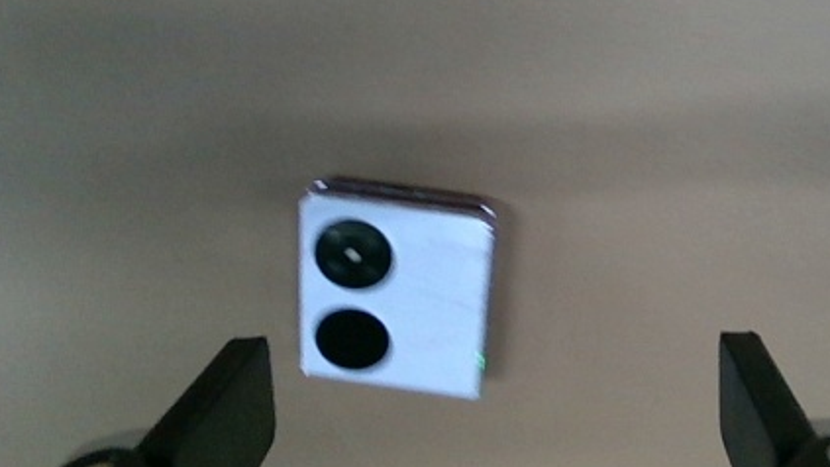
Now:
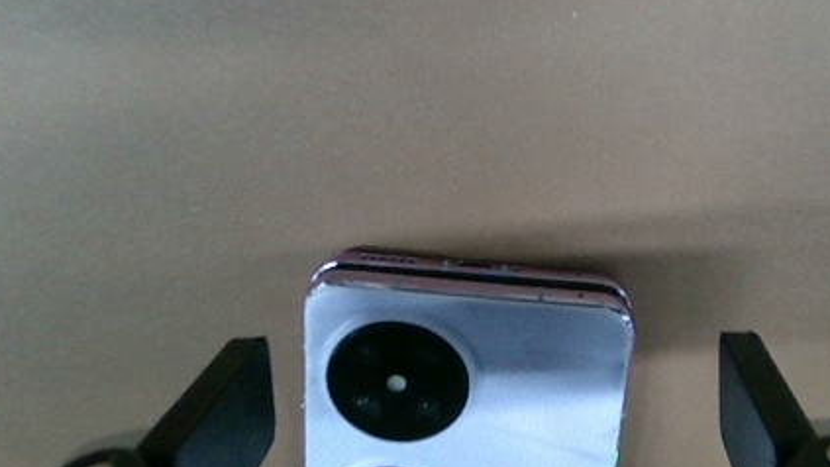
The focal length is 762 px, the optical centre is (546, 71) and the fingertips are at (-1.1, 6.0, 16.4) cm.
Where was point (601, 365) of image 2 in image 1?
[474, 250]
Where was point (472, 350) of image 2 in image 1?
[396, 238]
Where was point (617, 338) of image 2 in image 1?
[484, 234]
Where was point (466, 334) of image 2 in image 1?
[393, 228]
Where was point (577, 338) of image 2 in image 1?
[461, 233]
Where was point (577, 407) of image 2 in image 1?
[460, 274]
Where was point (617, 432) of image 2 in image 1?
[484, 295]
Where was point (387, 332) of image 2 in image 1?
[348, 223]
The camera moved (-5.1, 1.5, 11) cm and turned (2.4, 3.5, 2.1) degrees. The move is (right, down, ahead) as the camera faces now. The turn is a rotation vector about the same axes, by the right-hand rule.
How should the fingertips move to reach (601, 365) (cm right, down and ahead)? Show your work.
Match in image 1: (474, 250)
Lens distortion: small
With the camera's turn undone = (474, 250) rotated by (-2.4, -3.5, -2.1) degrees = (433, 289)
Parallax in x = 433 − 601 = -168 px
Pixels from centre = 433 − 546 = -113 px
Depth = (focal length × move right − pixels from centre × move ahead) / parallax = (762 × (-5.1) − (-113) × 11) / (-168) = (-3886.2 − (-1243)) / (-168) = -2643.2 / (-168) = 15.7 cm
Right of the camera = (x − centre x) × depth / focal length = (601 − 546) × 15.7 / 762 = 1.1 cm
Down from the camera = (y − centre y) × depth / focal length = (365 − 71) × 15.7 / 762 = 6.1 cm
From the fingertips = (right, down, depth) − fingertips = (1.1, 6.1, 15.7) − (-1.1, 6.0, 16.4) = (2.2, 0.1, -0.7) cm
Between the fingers? maybe
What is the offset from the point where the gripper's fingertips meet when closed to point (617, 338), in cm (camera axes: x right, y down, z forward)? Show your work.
Match in image 1: (484, 234)
Lens distortion: small
With the camera's turn undone = (484, 234) rotated by (-2.4, -3.5, -2.1) degrees = (443, 272)
Parallax in x = 443 − 617 = -174 px
Pixels from centre = 443 − 546 = -103 px
Depth = (focal length × move right − pixels from centre × move ahead) / parallax = (762 × (-5.1) − (-103) × 11) / (-174) = (-3886.2 − (-1133)) / (-174) = -2753.2 / (-174) = 15.8 cm
Right of the camera = (x − centre x) × depth / focal length = (617 − 546) × 15.8 / 762 = 1.5 cm
Down from the camera = (y − centre y) × depth / focal length = (338 − 71) × 15.8 / 762 = 5.5 cm
From the fingertips = (right, down, depth) − fingertips = (1.5, 5.5, 15.8) − (-1.1, 6.0, 16.4) = (2.6, -0.5, -0.6) cm
Between the fingers? maybe
